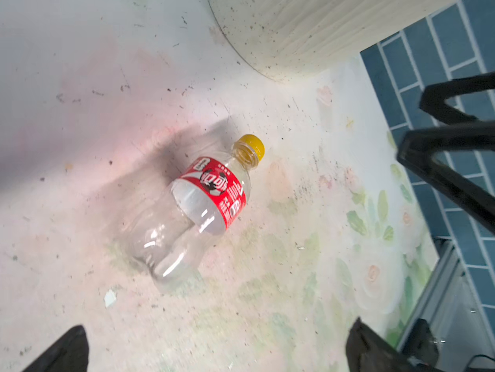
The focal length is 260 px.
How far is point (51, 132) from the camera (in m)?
0.215
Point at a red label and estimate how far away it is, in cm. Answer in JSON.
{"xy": [208, 174], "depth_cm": 22.0}
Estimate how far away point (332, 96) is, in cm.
42.7
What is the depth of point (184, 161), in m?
0.272
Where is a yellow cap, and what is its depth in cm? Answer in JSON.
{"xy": [251, 139], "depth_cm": 26.3}
